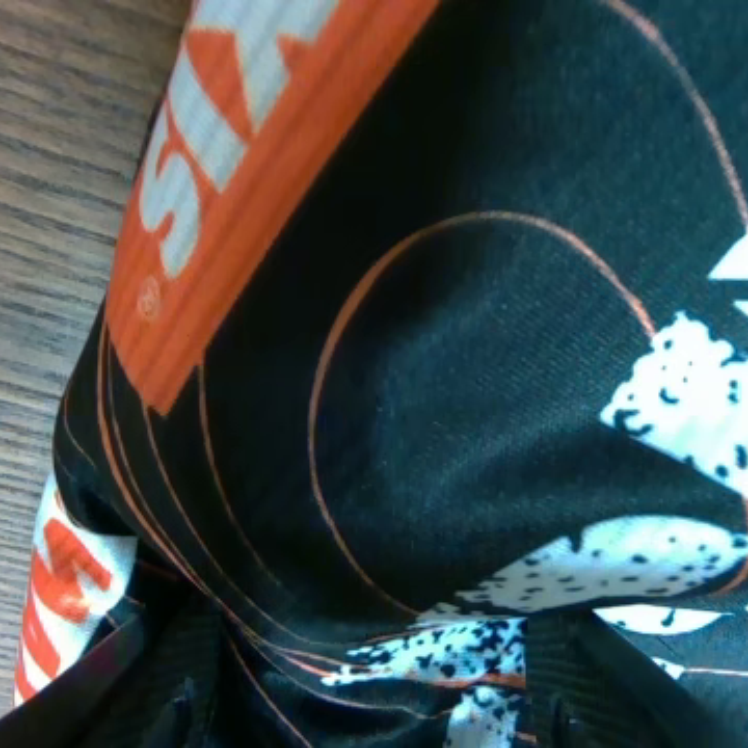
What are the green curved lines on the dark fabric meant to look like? The curved lines on the dark fabric are orange-brown, not green, and they form loops and arcs.
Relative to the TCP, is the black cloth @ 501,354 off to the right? yes
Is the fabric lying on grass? No, it's on a surface with a wood-grain look.
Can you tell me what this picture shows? It's a close-up of crumpled black fabric with orange curved lines, white speckled shapes and an orange patch with pale lettering, lying on a wood-grain surface with dark gripper fingers at the bottom.
